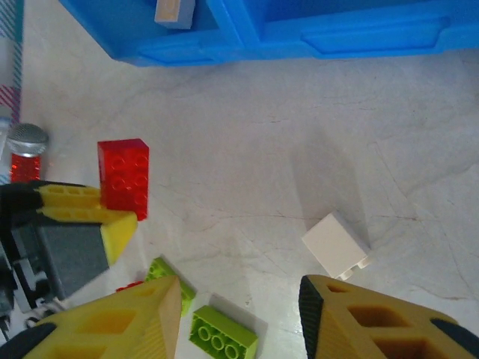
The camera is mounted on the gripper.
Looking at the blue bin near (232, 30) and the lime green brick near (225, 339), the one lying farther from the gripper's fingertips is the lime green brick.
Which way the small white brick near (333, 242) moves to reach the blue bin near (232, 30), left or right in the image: left.
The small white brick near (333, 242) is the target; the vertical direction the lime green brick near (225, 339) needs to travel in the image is up.
